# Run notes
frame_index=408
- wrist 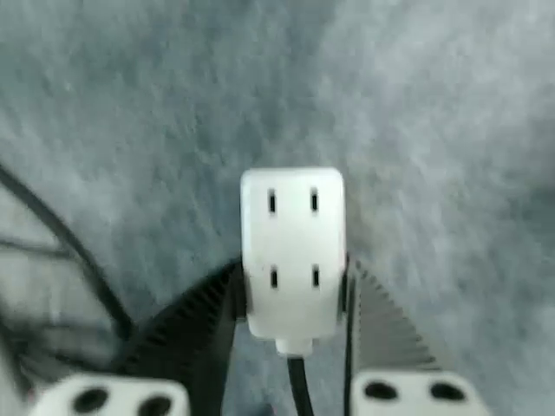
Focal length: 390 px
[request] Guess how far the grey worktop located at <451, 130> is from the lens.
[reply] 4.7 in
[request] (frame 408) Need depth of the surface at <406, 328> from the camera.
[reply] 3.7 in
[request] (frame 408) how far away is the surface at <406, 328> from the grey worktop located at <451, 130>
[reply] 2.5 in
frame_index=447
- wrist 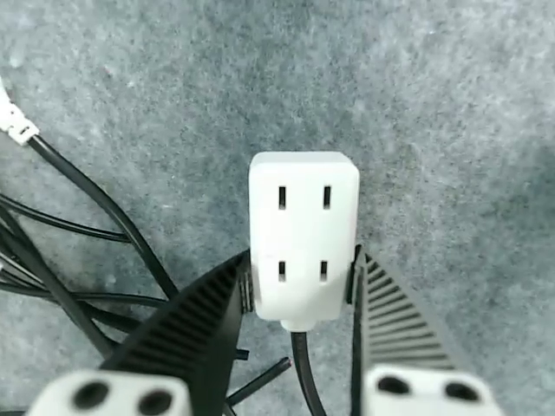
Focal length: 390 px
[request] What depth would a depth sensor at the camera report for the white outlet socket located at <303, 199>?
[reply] 4.5 in
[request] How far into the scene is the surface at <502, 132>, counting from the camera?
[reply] 5.6 in
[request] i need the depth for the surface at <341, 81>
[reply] 5.5 in
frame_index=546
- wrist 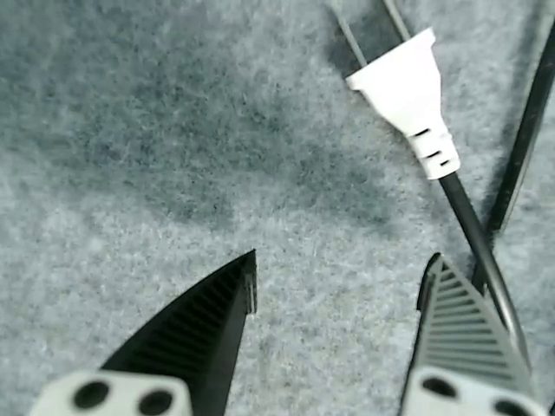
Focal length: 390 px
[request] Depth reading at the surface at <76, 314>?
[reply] 5.8 in
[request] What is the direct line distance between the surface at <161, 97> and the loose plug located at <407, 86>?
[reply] 2.8 in
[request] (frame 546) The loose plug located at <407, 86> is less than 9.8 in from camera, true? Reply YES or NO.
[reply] YES
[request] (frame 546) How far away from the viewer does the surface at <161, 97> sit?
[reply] 4.6 in
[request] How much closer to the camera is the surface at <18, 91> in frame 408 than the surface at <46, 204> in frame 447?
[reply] 1.3 in
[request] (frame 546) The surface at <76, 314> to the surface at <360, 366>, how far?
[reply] 4.3 in
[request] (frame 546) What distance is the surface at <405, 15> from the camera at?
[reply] 4.3 in
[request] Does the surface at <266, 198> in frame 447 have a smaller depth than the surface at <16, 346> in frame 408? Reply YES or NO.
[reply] YES
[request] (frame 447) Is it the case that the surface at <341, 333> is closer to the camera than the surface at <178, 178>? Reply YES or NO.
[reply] NO
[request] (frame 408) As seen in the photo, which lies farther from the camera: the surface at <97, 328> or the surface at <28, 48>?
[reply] the surface at <97, 328>
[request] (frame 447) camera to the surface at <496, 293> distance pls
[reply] 6.6 in
